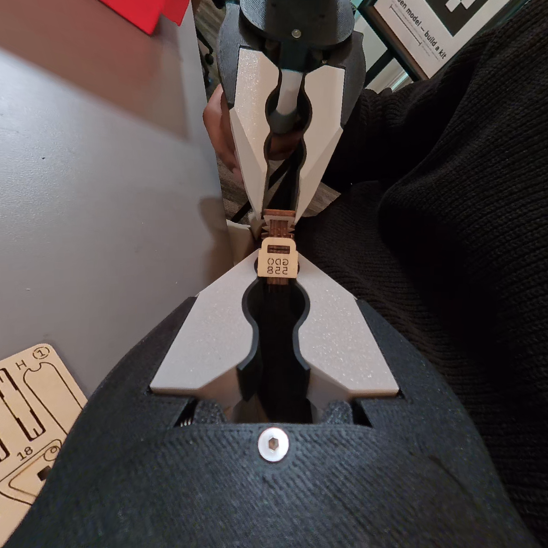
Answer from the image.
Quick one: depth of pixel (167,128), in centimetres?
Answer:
21.6
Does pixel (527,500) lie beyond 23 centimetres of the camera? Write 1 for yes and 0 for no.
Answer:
0
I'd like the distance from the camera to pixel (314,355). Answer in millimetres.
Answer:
73
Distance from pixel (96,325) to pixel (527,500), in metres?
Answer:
0.235
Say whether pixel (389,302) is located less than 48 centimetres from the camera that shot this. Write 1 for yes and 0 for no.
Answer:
1
